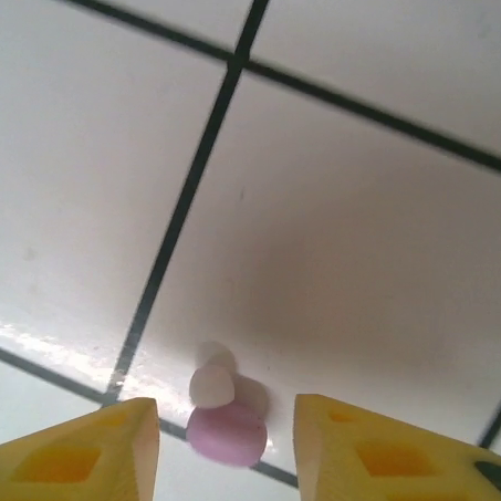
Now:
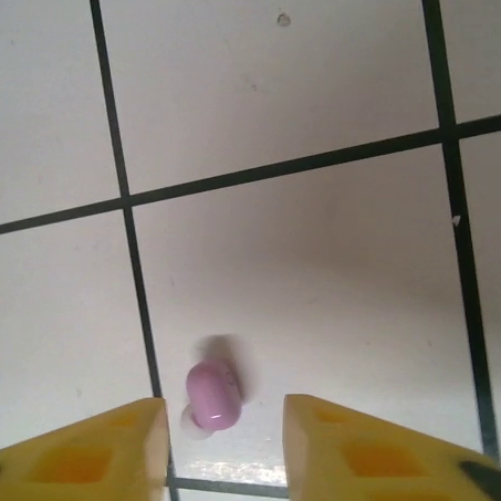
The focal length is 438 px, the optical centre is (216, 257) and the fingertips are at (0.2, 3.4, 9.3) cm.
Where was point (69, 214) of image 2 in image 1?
[150, 28]
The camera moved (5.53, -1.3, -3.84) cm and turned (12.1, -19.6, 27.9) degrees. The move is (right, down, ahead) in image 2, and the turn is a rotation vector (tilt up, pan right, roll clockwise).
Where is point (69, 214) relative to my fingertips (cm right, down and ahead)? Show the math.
Same point in image 1: (150, 28)
Lens distortion: small
Without the rotation = (150, 28) rotated by (-12.1, 19.6, -27.9) degrees = (226, 154)
Disparity in x = 226 - 69 = 157 px
Pixels from centre = 226 - 216 = 10 px
Depth = (focal length * move right - pixels from centre * move ahead) / disparity = (438 * 5.53 - 10 * (-3.84)) / 157 = (2422.14 - (-38.4)) / 157 = 2460.54 / 157 = 15.7 cm
Right of the camera = (x - centre x) * depth / focal length = (69 - 216) * 15.7 / 438 = -5.3 cm
Down from the camera = (y - centre y) * depth / focal length = (214 - 257) * 15.7 / 438 = -1.5 cm
Offset = (right, down, depth) - fingertips = (-5.3, -1.5, 15.7) - (0.2, 3.4, 9.3) = (-5.5, -4.9, 6.4) cm
Between the fingers? no
